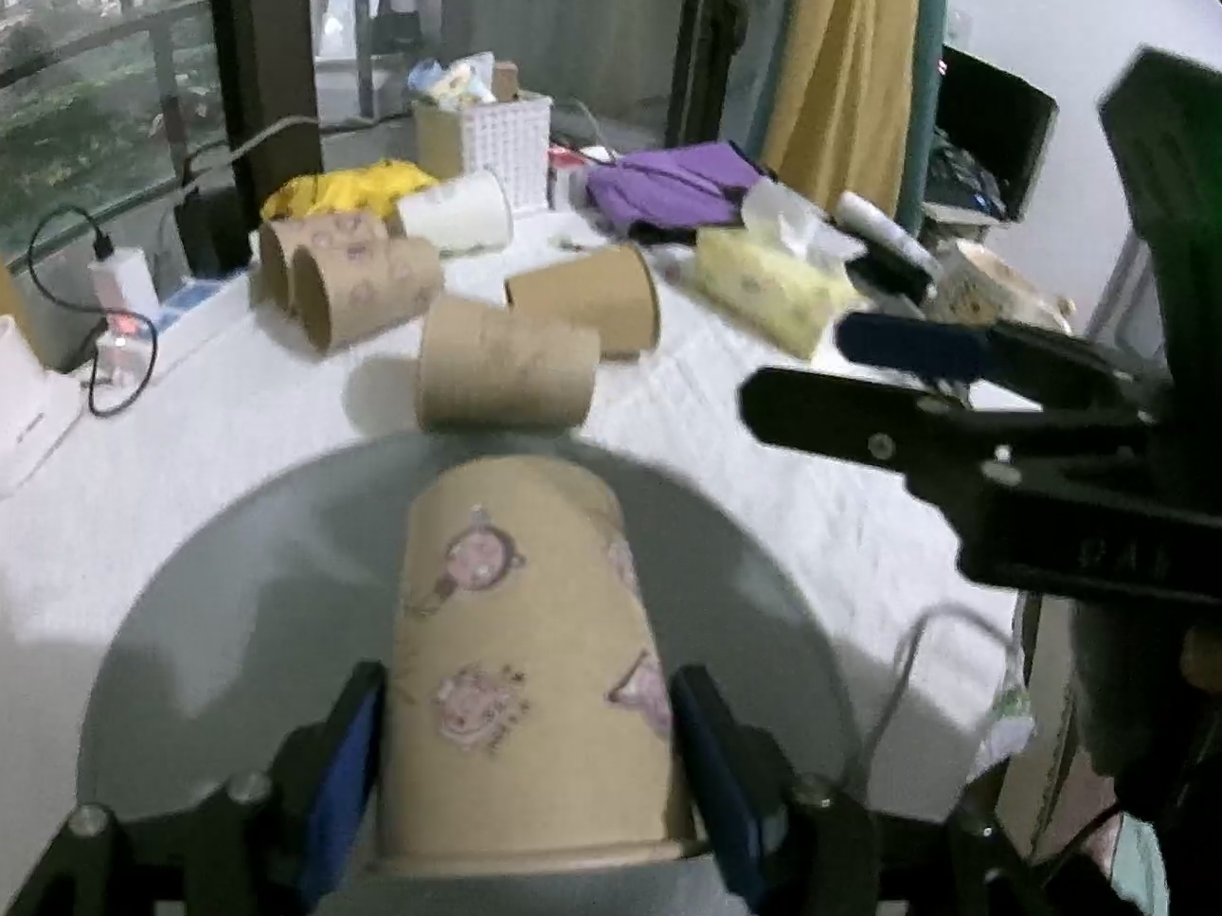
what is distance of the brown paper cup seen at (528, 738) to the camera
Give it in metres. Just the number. 0.084
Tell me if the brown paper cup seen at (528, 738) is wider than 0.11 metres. No.
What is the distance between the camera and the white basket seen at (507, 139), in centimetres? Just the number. 41.6
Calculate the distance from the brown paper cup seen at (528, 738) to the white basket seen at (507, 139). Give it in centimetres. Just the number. 49.7
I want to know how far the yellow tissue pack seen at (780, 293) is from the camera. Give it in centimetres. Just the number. 33.7
